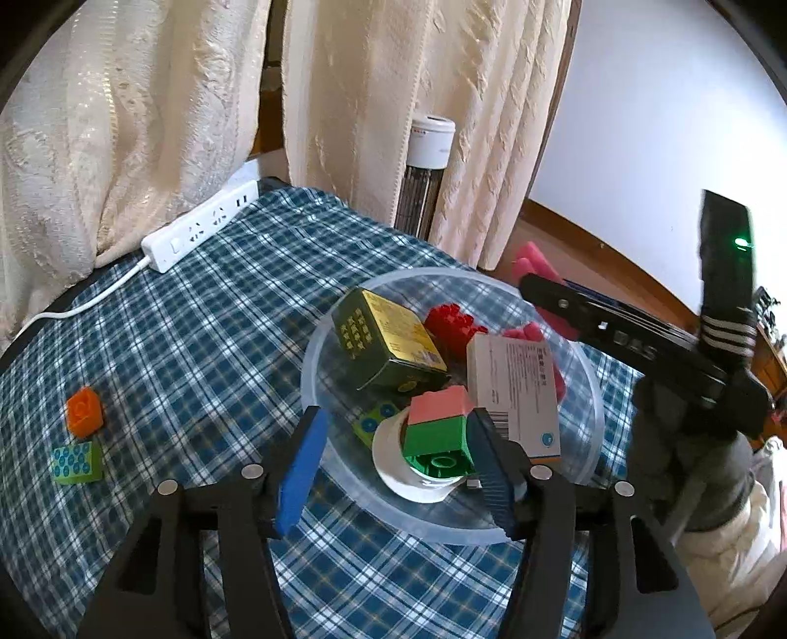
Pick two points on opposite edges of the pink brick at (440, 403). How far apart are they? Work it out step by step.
True span: about 3.3 cm
Opposite edges: (409, 409), (470, 398)
Span in the image = sqrt((470 - 409)^2 + (409 - 398)^2) = 62 px
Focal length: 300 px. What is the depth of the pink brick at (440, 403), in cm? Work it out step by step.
Depth = focal length * true span / span in the image = 300 * 3.3 / 62 = 16.0 cm
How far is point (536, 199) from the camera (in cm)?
214.0
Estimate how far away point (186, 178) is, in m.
0.235
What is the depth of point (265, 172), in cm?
45.3
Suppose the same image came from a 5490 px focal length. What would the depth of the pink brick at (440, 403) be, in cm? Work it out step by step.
Depth = focal length * true span / span in the image = 5490 * 3.3 / 62 = 292.2 cm
